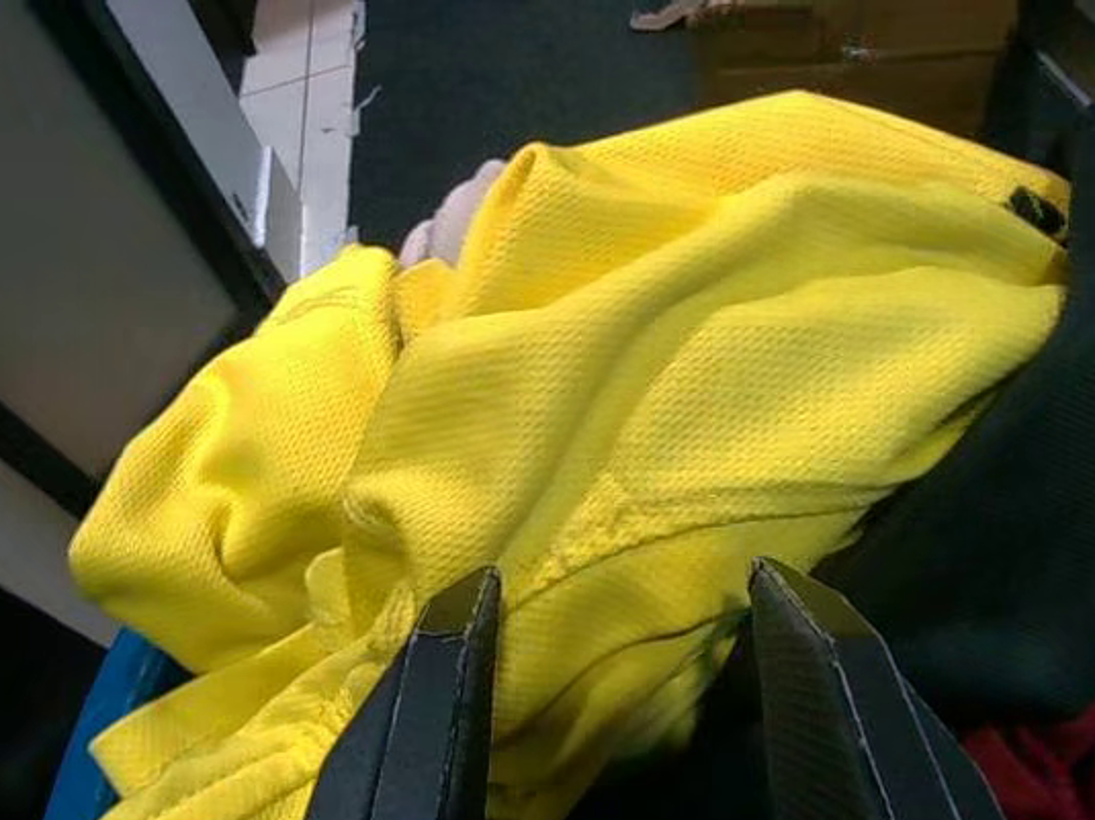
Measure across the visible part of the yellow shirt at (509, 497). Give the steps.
Actual size: about 19.5 cm
Edges: (110, 781), (994, 153)
Size in pixels = sqrt((994 - 110)^2 + (781 - 153)^2) = 1084 px
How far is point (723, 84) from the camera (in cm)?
88.2
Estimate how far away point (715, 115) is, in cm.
15.1
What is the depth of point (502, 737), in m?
0.12
